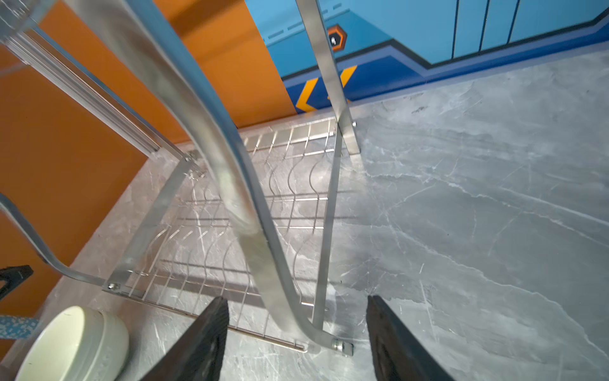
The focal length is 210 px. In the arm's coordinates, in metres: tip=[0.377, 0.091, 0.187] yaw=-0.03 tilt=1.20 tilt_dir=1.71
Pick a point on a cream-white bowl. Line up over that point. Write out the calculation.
Cream-white bowl: pixel (79, 350)
Where the gripper would land: (369, 349)
Gap right in the picture ≈ -0.362 m
Gap up in the picture ≈ 0.003 m
Picture right, in the arm's axes = (cos(yaw), sin(yaw)) = (cos(-0.03), sin(-0.03)) = (1.000, -0.030)
Picture up, in the arm's axes = (-sin(yaw), cos(yaw)) = (0.030, 1.000)
Move = gap right * picture right + gap up * picture up = -0.362 * (1.000, -0.030) + 0.003 * (0.030, 1.000) = (-0.362, 0.014) m
Target = tip + move = (0.377, 0.091) + (-0.362, 0.014) = (0.015, 0.105) m
Length of the move = sqrt((-0.362)^2 + 0.014^2) = 0.362 m
Lined up already (within 0.02 m)? 0.362 >= 0.02, so no
